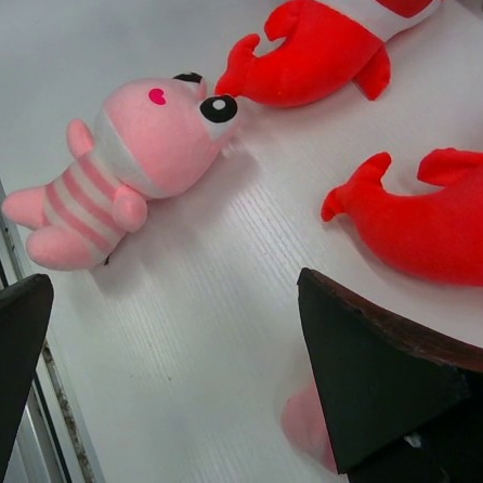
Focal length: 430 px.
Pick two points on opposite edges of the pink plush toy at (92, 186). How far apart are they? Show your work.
True size ~ 18.8 cm
Edges: (27, 242), (206, 90)
Size in the image = sqrt((206 - 27)**2 + (242 - 90)**2) = 235 px
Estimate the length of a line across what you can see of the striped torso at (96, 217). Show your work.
True size ~ 7.3 cm
Edges: (59, 177), (118, 241)
Size in the image = sqrt((118 - 59)**2 + (241 - 177)**2) = 87 px
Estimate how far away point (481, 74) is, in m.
0.343
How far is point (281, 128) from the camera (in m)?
0.374
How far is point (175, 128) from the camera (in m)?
0.308
